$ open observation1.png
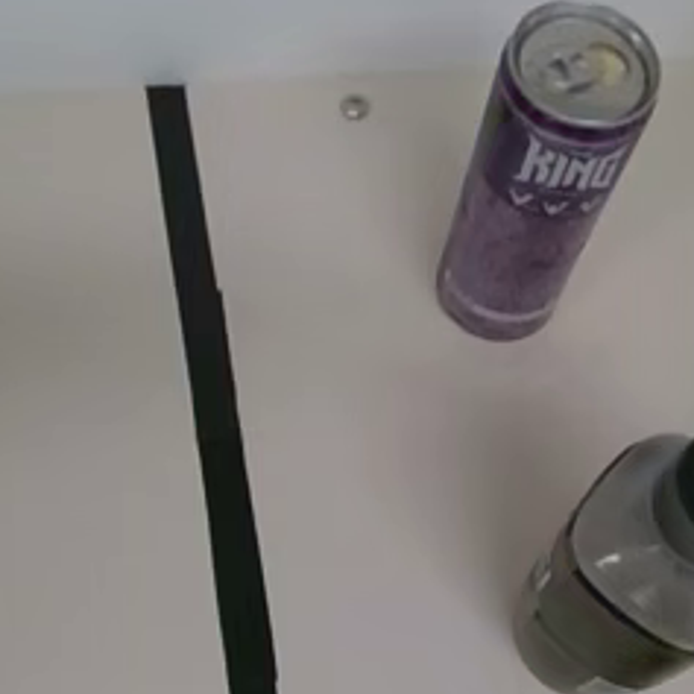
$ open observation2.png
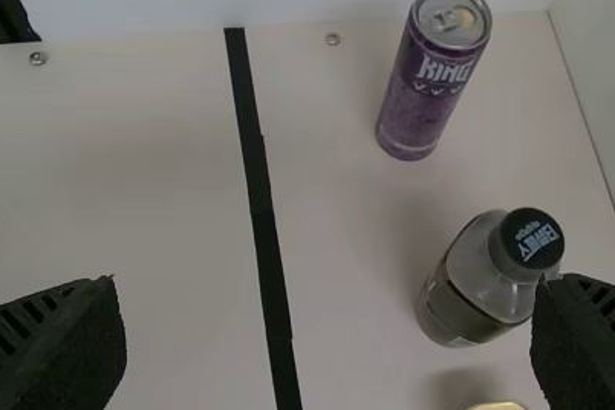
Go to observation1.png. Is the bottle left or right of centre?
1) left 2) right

2

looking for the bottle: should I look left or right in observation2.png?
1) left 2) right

2

